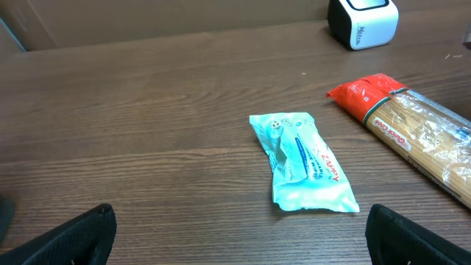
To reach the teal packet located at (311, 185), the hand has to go right.
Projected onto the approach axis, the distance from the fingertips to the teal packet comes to twelve centimetres.
